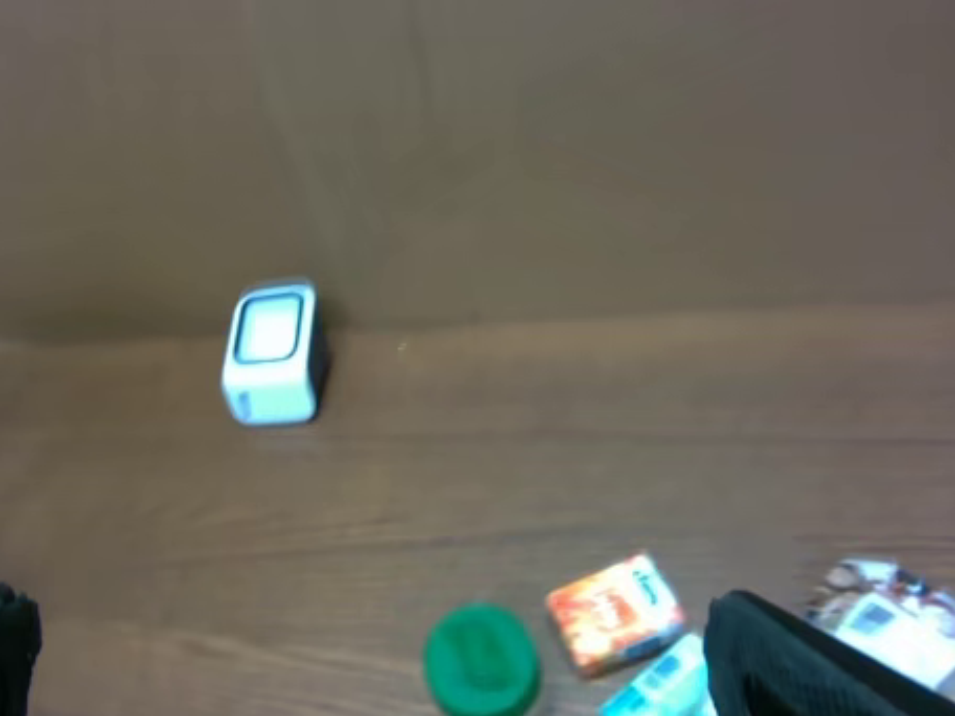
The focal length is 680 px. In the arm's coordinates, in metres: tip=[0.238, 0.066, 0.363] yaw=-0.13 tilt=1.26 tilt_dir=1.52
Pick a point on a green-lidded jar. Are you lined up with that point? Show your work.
Green-lidded jar: pixel (480, 656)
Going straight down, the gripper lands: below the picture
Error right in the picture ~ -0.018 m
Error up in the picture ~ 0.127 m
Picture right, in the arm's axes = (cos(yaw), sin(yaw)) = (cos(-0.13), sin(-0.13)) = (0.992, -0.130)
Picture up, in the arm's axes = (-sin(yaw), cos(yaw)) = (0.130, 0.992)
Move = error right * picture right + error up * picture up = -0.018 * (0.992, -0.130) + 0.127 * (0.130, 0.992) = (-0.001, 0.128) m
Goal = tip + move = (0.238, 0.066) + (-0.001, 0.128) = (0.237, 0.194) m
Length of the move = sqrt((-0.001)**2 + 0.128**2) = 0.128 m
Lined up (within 0.02 m)? 0.128 >= 0.02, so no
